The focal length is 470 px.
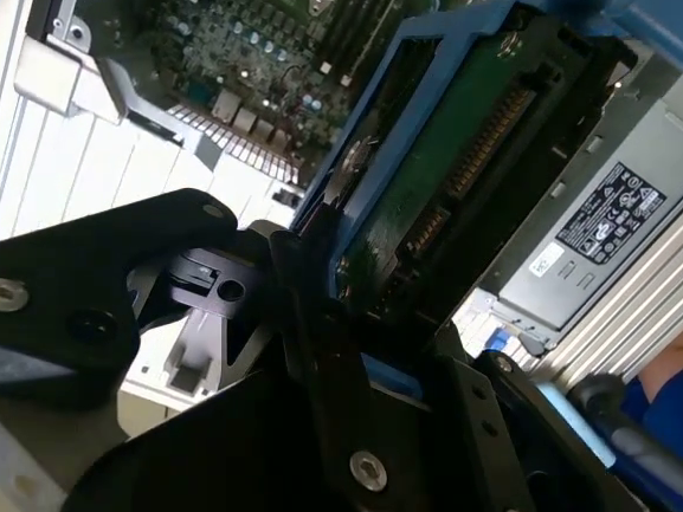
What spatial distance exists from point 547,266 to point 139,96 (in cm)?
30.2

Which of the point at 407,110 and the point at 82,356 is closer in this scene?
the point at 82,356

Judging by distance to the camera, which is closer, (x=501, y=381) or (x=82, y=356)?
(x=82, y=356)

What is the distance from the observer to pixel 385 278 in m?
0.10

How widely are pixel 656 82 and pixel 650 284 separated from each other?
33.7 centimetres

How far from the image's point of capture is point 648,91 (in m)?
0.31

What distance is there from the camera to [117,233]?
3.31 inches

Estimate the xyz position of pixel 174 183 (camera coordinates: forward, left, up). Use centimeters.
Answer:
(47.0, 16.8, 7.2)

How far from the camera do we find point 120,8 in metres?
0.34

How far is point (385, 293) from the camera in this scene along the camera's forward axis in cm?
10.5

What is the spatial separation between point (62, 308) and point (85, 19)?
0.887 feet

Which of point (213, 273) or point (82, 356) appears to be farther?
point (213, 273)

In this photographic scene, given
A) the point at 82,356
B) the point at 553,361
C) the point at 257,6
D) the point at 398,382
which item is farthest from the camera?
the point at 553,361

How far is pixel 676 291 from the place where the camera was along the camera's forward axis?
22.26 inches

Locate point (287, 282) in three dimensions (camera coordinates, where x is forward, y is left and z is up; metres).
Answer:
(0.099, 0.011, -0.006)

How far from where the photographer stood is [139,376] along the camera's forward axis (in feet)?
1.88

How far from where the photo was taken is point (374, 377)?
10.1 centimetres

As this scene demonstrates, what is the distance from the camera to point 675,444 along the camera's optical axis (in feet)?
2.30

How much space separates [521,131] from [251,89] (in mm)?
360

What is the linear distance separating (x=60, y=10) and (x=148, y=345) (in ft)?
1.29

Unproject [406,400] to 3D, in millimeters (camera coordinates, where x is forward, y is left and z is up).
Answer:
(94, -13, -30)

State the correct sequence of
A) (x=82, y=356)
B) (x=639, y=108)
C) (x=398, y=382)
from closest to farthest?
(x=82, y=356) < (x=398, y=382) < (x=639, y=108)

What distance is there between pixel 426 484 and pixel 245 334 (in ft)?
0.17
